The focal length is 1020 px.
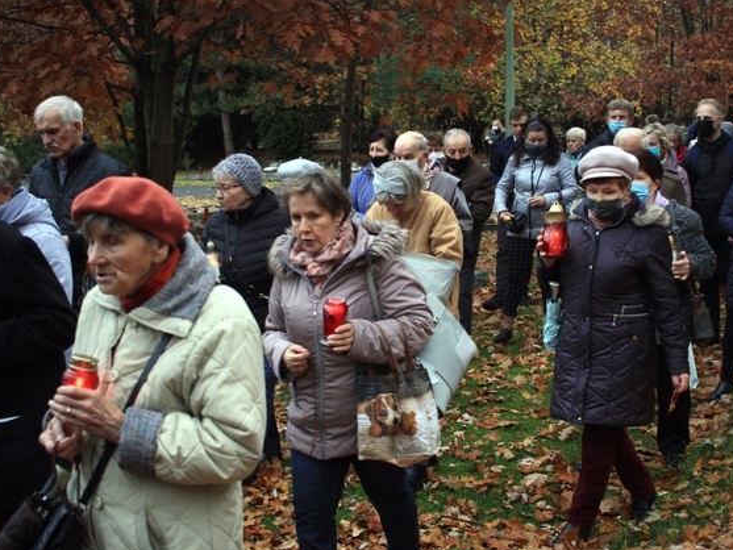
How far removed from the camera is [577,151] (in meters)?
13.1

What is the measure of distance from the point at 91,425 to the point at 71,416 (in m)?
0.07

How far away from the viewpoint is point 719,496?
21.4 feet

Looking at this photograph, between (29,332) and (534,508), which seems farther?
(534,508)

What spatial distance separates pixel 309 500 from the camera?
4.73 metres

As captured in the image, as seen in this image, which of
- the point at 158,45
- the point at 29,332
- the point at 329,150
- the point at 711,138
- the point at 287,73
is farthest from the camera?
the point at 329,150

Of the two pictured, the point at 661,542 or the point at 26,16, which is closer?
the point at 661,542

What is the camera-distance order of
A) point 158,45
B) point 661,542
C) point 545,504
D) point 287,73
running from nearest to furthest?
point 661,542 → point 545,504 → point 158,45 → point 287,73

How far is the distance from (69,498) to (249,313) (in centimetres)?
86

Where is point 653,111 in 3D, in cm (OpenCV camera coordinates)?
(1237, -707, 4366)

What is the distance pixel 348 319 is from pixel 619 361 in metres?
1.85

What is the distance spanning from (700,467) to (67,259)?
4568 millimetres

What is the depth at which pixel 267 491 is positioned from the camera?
7153mm

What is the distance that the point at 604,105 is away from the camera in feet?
118

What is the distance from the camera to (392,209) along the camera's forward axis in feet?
23.0

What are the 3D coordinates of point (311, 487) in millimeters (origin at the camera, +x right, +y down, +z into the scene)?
(-254, 979, 4739)

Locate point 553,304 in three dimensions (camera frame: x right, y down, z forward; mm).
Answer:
(1142, 181, 6219)

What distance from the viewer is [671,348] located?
5.77 meters

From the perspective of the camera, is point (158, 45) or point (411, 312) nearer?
point (411, 312)

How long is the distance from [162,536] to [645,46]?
1545 inches

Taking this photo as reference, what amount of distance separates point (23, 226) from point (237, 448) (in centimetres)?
259

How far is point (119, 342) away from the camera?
3.35 m

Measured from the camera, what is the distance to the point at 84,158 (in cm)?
693
